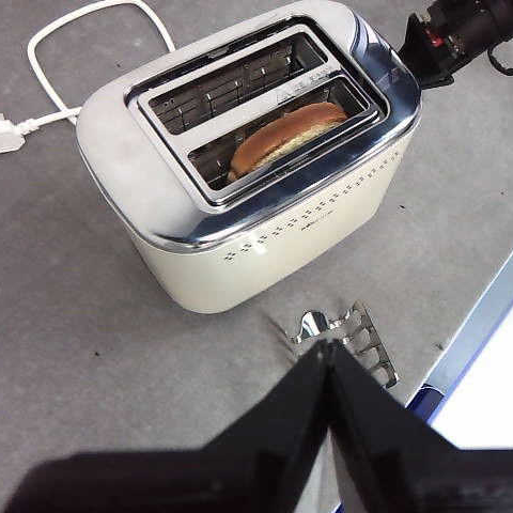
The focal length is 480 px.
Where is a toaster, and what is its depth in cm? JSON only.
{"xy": [246, 230], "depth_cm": 32.6}
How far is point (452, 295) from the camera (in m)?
0.520
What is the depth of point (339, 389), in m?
0.100
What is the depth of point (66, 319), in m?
0.457
